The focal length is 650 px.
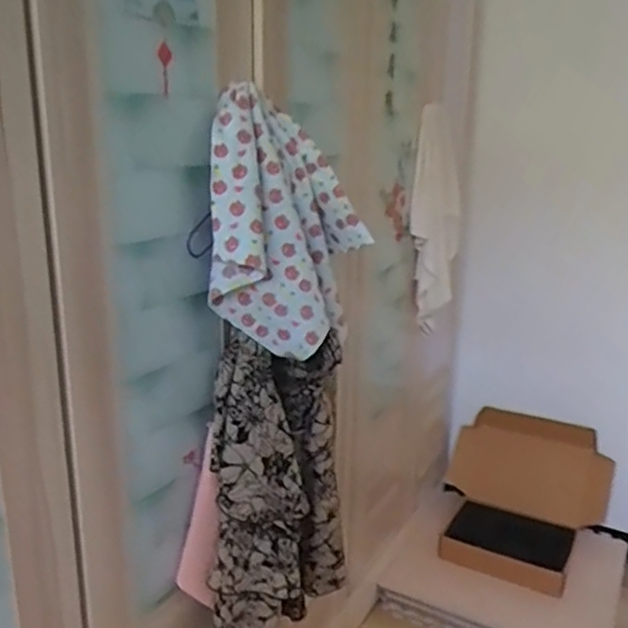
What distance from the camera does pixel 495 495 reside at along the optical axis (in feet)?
7.133

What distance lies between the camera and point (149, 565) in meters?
1.000

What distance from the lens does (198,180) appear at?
2.956 ft

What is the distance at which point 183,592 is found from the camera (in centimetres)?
105.6

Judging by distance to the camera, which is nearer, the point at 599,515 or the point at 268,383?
the point at 268,383

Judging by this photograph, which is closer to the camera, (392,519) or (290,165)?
(290,165)

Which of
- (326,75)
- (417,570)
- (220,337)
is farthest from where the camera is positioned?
(417,570)

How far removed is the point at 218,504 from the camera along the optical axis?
3.336ft

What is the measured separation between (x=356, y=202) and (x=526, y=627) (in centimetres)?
126.2

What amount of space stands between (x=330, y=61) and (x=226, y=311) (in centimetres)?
57.6

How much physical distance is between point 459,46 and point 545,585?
5.109 ft

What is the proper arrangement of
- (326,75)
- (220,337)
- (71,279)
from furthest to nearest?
(326,75), (220,337), (71,279)

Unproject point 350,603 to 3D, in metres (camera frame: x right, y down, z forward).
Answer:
(0.096, 0.767, 1.727)

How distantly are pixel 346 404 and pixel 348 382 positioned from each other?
0.183 feet

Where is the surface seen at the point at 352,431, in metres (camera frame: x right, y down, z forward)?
(0.091, 0.281, 1.562)

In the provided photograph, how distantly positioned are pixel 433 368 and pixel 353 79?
1.008 meters

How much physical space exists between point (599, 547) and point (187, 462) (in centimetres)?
153.5

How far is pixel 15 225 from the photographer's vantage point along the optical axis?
2.176 feet

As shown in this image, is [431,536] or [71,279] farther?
[431,536]

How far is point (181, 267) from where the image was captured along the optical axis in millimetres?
925

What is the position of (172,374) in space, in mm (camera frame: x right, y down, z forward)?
(-211, 91, 972)

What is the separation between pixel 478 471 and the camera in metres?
2.234

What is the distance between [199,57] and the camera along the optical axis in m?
0.912
